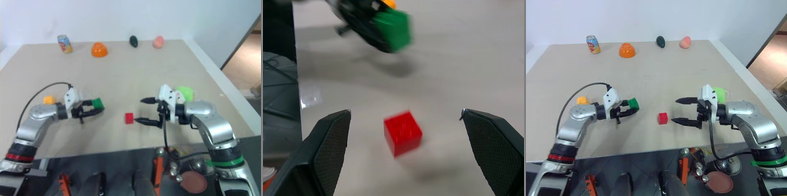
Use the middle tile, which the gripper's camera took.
Prompt: Does the red cube seen at <402, 132> fit in 2 cm of space side to side?
A. Yes
B. No
Response: B

Prompt: If I'm looking through this camera, how far away is the red cube seen at <402, 132>?
A. 16.1 cm
B. 8.2 cm
C. 4.1 cm
Response: A

